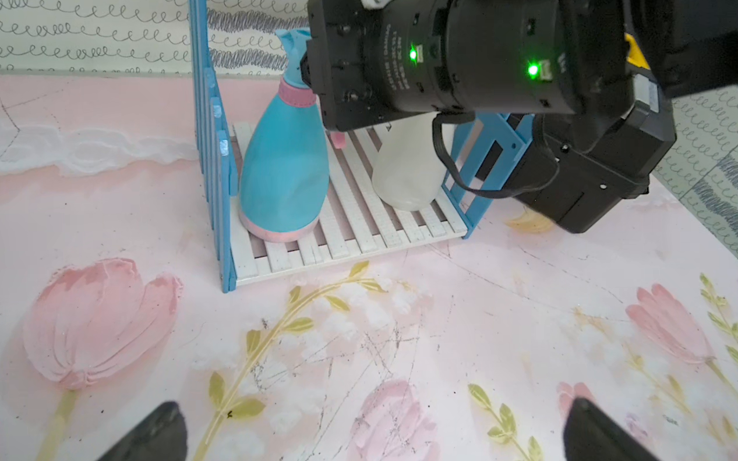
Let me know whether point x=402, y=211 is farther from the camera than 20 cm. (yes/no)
Yes
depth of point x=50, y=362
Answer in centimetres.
30.8 cm
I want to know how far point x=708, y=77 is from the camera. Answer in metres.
0.116 m
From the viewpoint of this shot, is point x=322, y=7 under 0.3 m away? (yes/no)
Yes
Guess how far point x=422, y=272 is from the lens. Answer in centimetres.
44.7 cm
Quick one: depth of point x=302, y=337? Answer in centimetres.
36.8 cm
